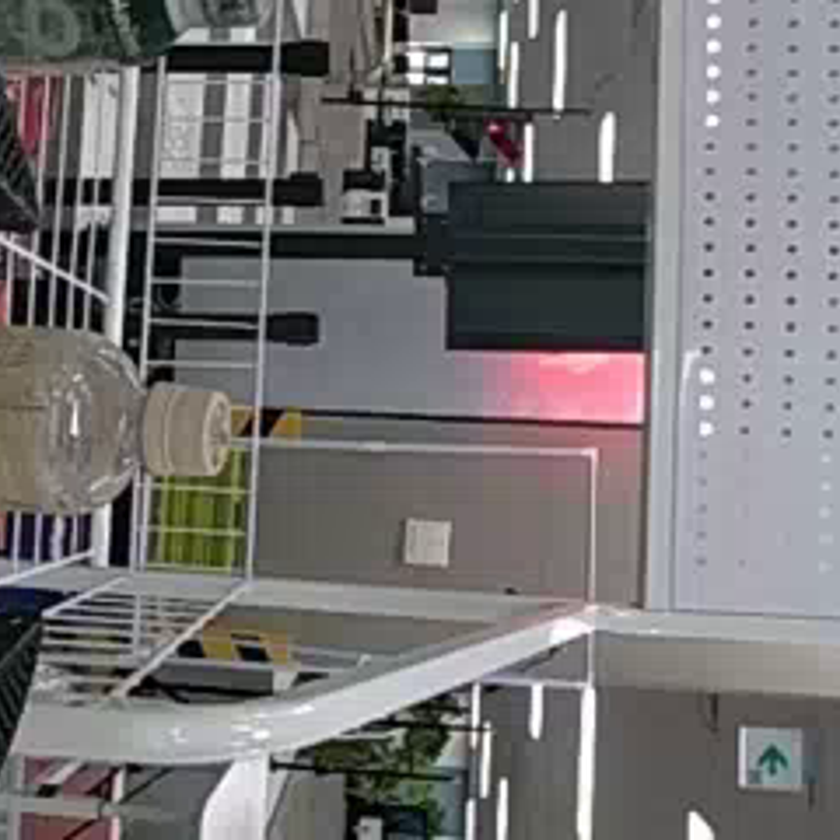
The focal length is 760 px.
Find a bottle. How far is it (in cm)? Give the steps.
Location: (5, 418)
Edge pixels: (20, 510), (35, 332)
Apparent span = sqrt((35 - 20)**2 + (510 - 332)**2) = 179 px
Physical span ~ 5.9 cm
Depth = focal length * physical span / apparent span = 760 * 5.9 / 179 = 25.1 cm
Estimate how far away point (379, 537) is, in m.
2.098
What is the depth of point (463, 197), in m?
1.448
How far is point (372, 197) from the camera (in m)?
8.763
